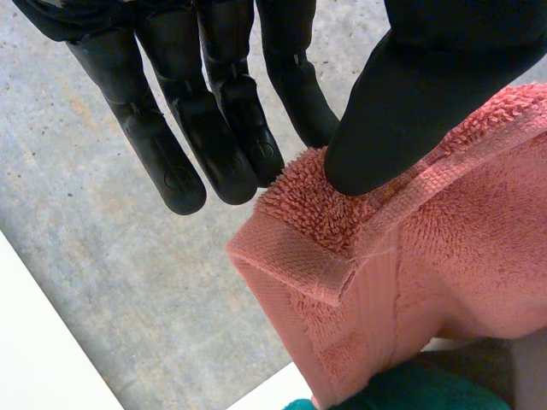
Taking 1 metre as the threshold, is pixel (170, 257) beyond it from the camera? no
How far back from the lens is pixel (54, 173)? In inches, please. It's about 22.7 inches away.
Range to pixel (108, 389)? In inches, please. 21.9 inches from the camera.
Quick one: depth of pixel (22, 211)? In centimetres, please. I'd say 57.0 centimetres.
